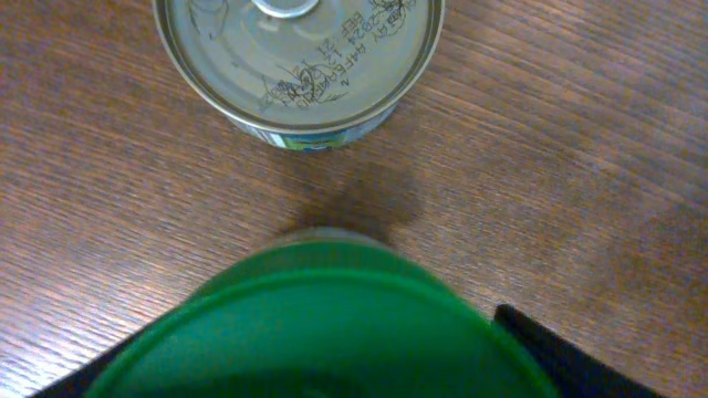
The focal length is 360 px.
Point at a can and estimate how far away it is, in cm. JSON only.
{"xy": [305, 66], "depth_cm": 9.7}
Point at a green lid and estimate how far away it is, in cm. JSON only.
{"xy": [325, 321], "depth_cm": 5.9}
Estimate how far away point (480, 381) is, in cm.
6.2
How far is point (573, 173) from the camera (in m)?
0.136
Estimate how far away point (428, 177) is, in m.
0.132
